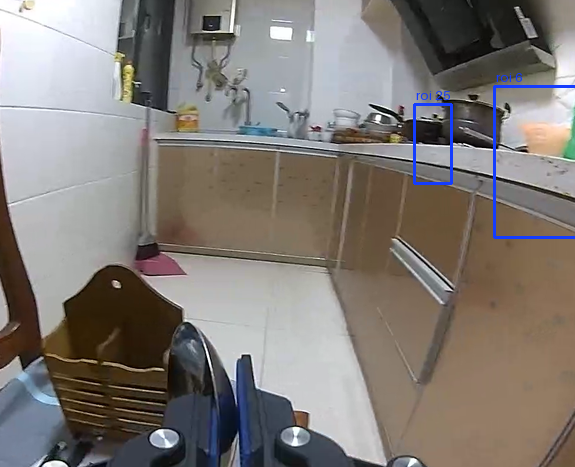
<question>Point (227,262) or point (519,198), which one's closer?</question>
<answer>Point (519,198).</answer>
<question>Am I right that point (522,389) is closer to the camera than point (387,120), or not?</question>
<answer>Yes.</answer>
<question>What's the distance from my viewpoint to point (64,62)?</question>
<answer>1028 millimeters.</answer>
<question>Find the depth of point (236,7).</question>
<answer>2354 millimeters.</answer>
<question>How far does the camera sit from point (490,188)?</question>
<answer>581 millimeters.</answer>
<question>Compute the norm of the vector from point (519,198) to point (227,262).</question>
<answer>1941 millimeters.</answer>
